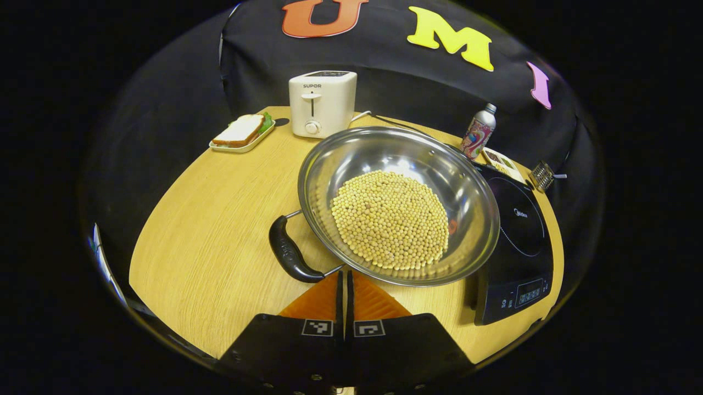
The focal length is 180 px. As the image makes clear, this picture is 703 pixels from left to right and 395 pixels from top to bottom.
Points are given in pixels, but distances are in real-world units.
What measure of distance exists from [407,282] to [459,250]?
11.0 centimetres

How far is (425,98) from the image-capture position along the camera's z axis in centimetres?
46.8

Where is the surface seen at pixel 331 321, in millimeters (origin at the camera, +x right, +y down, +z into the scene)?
(-10, 68, 67)

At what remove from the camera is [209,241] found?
0.18 meters

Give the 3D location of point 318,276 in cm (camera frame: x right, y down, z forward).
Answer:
(-2.9, 7.6, 13.9)

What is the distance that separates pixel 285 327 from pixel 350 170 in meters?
0.24

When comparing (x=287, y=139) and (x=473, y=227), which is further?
(x=287, y=139)

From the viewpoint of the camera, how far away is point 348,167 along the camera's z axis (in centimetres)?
25.9

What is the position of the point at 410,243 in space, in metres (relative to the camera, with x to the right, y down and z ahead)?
(0.073, 0.059, 0.201)

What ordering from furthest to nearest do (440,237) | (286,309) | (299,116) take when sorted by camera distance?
(299,116), (440,237), (286,309)

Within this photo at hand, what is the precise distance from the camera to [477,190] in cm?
20.8

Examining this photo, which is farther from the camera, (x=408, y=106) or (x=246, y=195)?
(x=408, y=106)

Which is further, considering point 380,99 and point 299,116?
point 380,99

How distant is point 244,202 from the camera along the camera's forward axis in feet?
0.77

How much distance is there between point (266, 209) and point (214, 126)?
0.62 meters

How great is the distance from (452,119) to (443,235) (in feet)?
1.81

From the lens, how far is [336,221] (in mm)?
216

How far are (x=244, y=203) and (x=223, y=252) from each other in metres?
0.09

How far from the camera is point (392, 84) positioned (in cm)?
45.3

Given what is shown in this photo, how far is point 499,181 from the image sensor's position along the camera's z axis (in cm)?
25.0

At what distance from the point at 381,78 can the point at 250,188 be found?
1.796 ft

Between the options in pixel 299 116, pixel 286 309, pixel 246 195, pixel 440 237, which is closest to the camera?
pixel 286 309

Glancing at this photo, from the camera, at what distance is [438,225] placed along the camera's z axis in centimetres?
22.0
